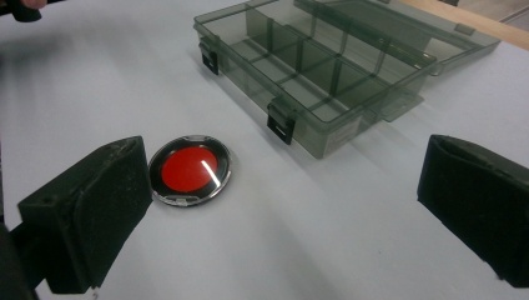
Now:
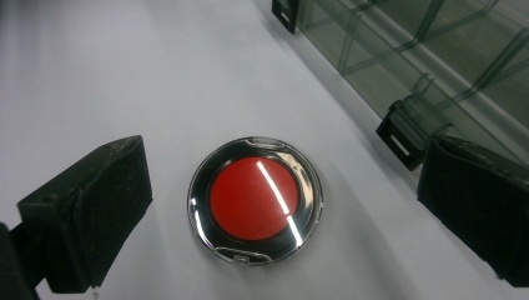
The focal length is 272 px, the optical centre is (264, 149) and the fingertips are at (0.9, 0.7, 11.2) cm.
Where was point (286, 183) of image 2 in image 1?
[210, 159]
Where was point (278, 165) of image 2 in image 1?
[206, 150]
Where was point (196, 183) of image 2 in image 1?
[152, 165]
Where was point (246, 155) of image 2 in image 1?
[185, 146]
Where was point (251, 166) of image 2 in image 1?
[188, 153]
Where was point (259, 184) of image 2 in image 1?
[194, 162]
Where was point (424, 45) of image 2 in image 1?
[303, 75]
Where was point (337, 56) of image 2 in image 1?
[245, 87]
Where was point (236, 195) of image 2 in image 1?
[178, 168]
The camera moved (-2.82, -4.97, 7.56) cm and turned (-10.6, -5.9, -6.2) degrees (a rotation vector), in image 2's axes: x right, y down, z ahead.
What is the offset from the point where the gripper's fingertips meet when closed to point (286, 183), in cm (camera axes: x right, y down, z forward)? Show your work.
In image 1: (210, 159)
Lens distortion: small
With the camera's turn undone = (210, 159) rotated by (10.6, 5.9, 6.2) degrees = (240, 104)
Disparity in y = 104 − 183 = -79 px
Pixels from centre = 104 − 149 = -45 px
Depth = (focal length × move down − pixels from centre × move ahead) / disparity = (272 × (-4.97) − (-45) × 7.56) / (-79) = (-1351.84 − (-340.2)) / (-79) = -1011.64 / (-79) = 12.8 cm
Right of the camera = (x − centre x) × depth / focal length = (286 − 264) × 12.8 / 272 = 1.0 cm
Down from the camera = (y − centre y) × depth / focal length = (183 − 149) × 12.8 / 272 = 1.6 cm
From the fingertips = (right, down, depth) − fingertips = (1.0, 1.6, 12.8) − (0.9, 0.7, 11.2) = (0.1, 0.9, 1.6) cm
Between the fingers? maybe
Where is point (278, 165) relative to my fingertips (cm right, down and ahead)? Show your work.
In image 1: (206, 150)
Lens distortion: small
With the camera's turn undone = (206, 150) rotated by (10.6, 5.9, 6.2) degrees = (237, 95)
Disparity in y = 95 − 165 = -70 px
Pixels from centre = 95 − 149 = -54 px
Depth = (focal length × move down − pixels from centre × move ahead) / disparity = (272 × (-4.97) − (-54) × 7.56) / (-70) = (-1351.84 − (-408.24)) / (-70) = -943.6 / (-70) = 13.5 cm
Right of the camera = (x − centre x) × depth / focal length = (278 − 264) × 13.5 / 272 = 0.7 cm
Down from the camera = (y − centre y) × depth / focal length = (165 − 149) × 13.5 / 272 = 0.8 cm
From the fingertips = (right, down, depth) − fingertips = (0.7, 0.8, 13.5) − (0.9, 0.7, 11.2) = (-0.2, 0.1, 2.3) cm
Between the fingers? no
